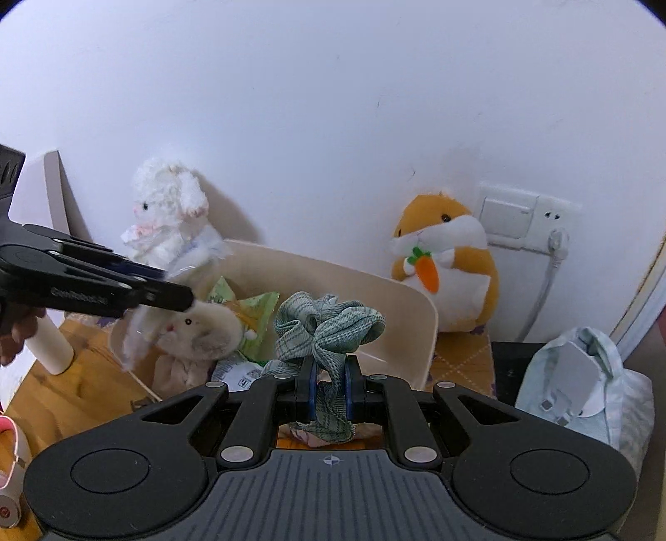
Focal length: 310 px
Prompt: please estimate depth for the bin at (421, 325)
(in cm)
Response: 29.8 centimetres

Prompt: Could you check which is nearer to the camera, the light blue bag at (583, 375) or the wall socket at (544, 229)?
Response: The light blue bag

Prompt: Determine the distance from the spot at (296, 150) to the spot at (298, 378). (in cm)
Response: 34.1 centimetres

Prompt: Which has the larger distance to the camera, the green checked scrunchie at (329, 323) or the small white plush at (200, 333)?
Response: The small white plush

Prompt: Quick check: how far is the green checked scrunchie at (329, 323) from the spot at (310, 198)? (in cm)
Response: 31.8 centimetres

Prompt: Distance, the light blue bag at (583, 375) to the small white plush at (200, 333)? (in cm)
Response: 43.0 centimetres

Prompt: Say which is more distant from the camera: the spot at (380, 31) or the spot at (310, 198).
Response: The spot at (310, 198)

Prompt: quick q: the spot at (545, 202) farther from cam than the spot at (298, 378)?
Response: Yep

